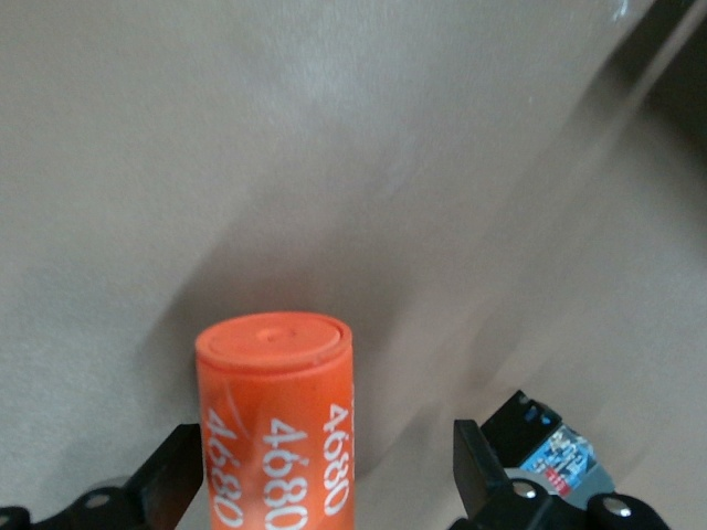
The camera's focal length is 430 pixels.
**what depth is pixel (461, 309) at
In inches, please.**
6.5

**Tell me if pixel (413, 415) is nearer to the camera than 10 inches.**
Yes

**For pixel (571, 374) and pixel (284, 407), whose distance to the camera is larger?**
pixel (571, 374)

**what is distance of pixel (636, 501) to the camera
In inches, please.**
3.8

